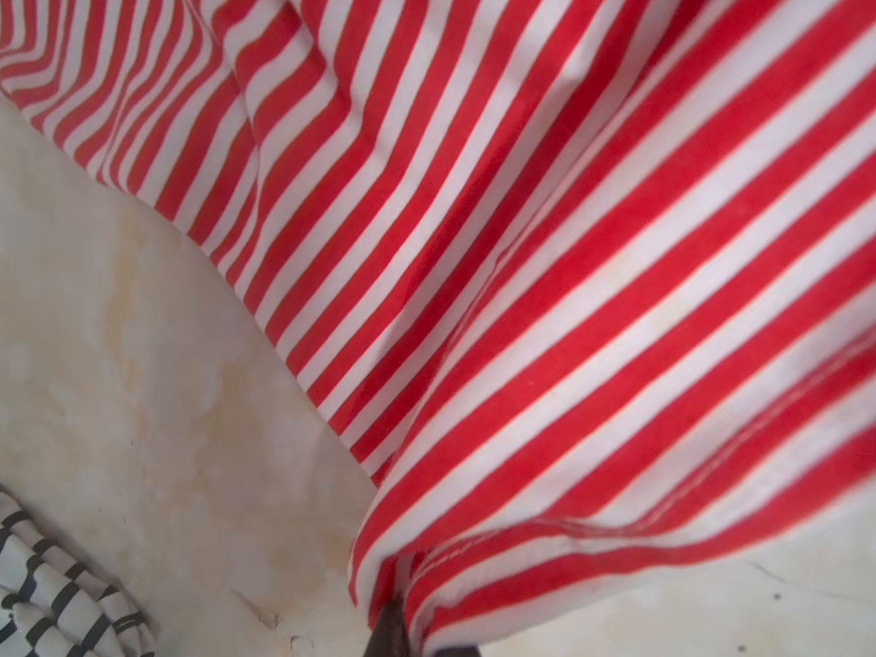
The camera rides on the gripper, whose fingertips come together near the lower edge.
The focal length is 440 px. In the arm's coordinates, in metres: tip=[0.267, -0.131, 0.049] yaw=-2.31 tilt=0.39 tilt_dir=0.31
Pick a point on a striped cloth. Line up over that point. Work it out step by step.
Striped cloth: at (627, 255)
Where the gripper would land: (457, 522)
Error right in the image: about 0.036 m
Error up in the image: about 0.073 m
Image right, in the arm's axes = (cos(yaw), sin(yaw)) = (cos(-2.31), sin(-2.31)) = (-0.674, -0.739)
Image up, in the arm's axes = (-sin(yaw), cos(yaw)) = (0.739, -0.674)
Move = error right * image right + error up * image up = 0.036 * (-0.674, -0.739) + 0.073 * (0.739, -0.674) = (0.030, -0.076) m
New position = tip + move = (0.267, -0.131) + (0.030, -0.076) = (0.297, -0.207) m
Distance to move = sqrt(0.030^2 + (-0.076)^2) = 0.082 m
Lined up already (within 0.02 m)? 0.082 >= 0.02, so no
